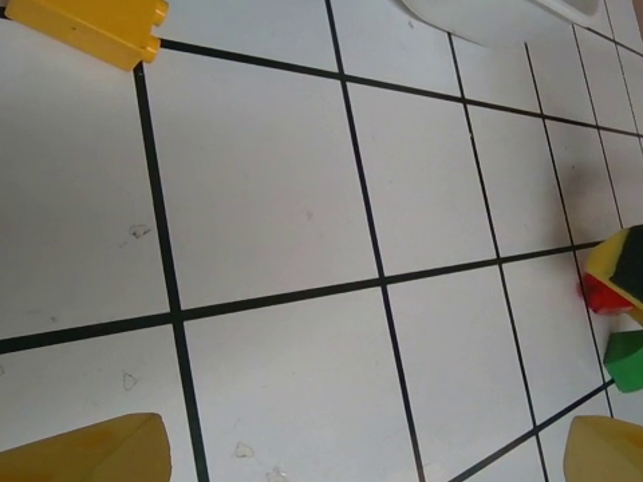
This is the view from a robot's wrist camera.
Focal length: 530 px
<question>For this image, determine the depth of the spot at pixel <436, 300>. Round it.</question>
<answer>0.26 metres</answer>
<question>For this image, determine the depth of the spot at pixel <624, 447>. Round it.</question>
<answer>0.07 metres</answer>
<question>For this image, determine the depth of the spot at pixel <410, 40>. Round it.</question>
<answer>0.30 metres</answer>
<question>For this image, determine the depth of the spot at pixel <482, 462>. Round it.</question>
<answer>0.26 metres</answer>
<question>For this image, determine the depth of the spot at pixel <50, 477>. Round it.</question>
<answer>0.07 metres</answer>
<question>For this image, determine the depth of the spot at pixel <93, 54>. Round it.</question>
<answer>0.18 metres</answer>
